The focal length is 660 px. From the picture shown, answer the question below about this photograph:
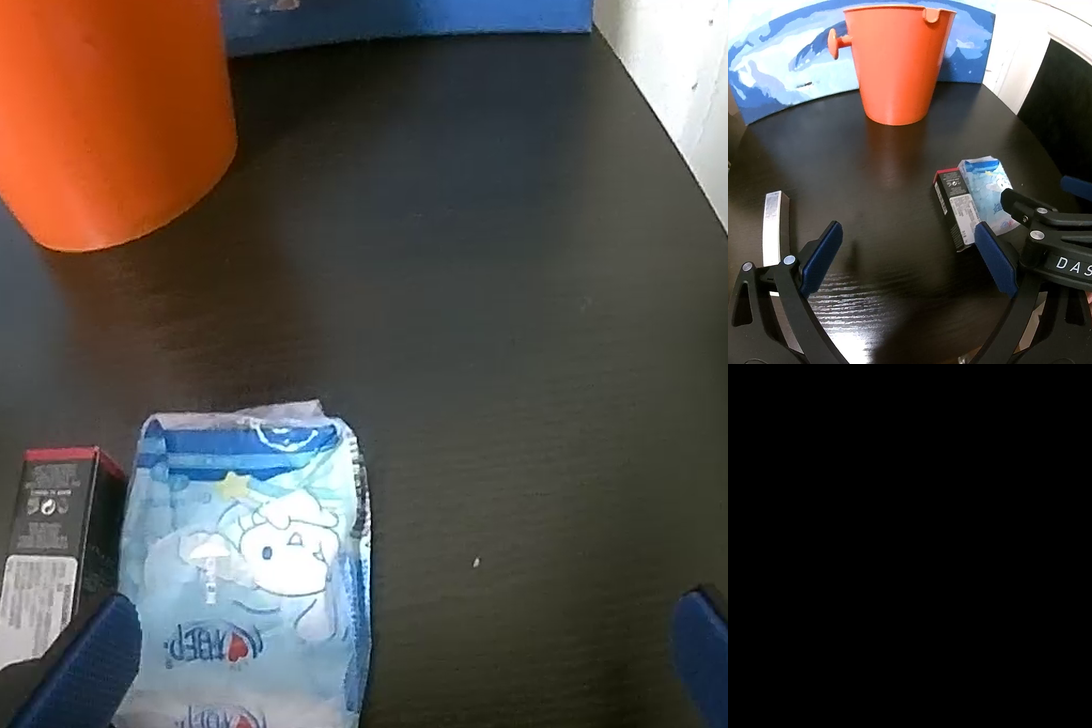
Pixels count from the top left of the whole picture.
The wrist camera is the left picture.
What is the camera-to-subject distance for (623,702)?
0.120 meters

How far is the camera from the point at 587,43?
26.7 cm

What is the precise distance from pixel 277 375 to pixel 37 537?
7.6 cm

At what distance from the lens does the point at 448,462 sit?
158 millimetres

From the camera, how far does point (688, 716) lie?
11.6 centimetres

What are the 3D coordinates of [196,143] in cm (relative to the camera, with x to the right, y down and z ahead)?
(-5.6, -7.4, 20.7)

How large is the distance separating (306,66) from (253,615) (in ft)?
0.762

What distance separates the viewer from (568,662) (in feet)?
0.417

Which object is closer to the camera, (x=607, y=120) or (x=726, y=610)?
(x=726, y=610)

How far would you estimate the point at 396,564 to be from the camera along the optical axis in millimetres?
145

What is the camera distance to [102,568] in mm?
135

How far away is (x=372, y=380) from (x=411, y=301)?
0.093 ft

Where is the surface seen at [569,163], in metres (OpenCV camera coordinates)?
(0.071, -0.072, 0.218)

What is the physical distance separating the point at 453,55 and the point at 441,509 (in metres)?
0.206

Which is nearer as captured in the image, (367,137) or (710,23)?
(367,137)

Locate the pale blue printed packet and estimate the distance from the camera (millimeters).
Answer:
(254, 579), 131 millimeters

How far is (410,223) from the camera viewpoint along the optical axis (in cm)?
20.6

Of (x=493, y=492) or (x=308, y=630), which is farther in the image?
(x=493, y=492)
